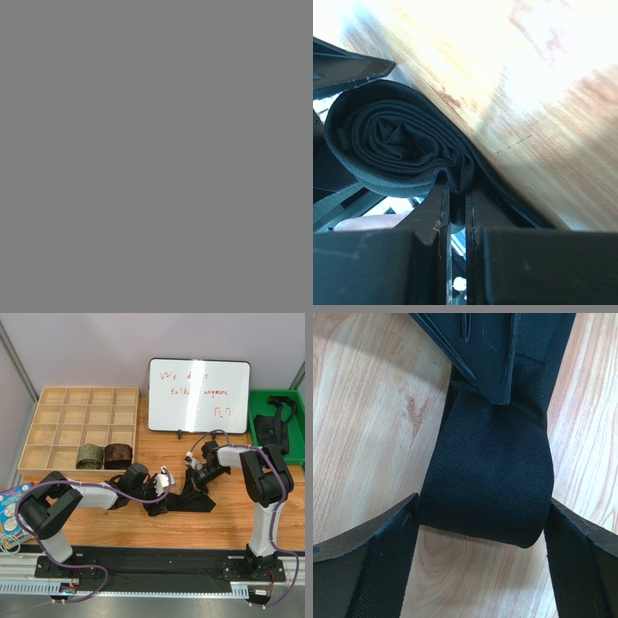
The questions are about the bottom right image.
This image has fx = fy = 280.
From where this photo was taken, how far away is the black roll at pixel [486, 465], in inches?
around 5.0 in

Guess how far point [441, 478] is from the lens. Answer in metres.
around 0.123 m

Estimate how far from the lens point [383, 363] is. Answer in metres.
around 0.160 m

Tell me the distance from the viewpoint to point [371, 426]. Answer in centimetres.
around 15.7 cm

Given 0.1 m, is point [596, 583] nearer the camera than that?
yes

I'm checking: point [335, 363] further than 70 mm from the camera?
yes

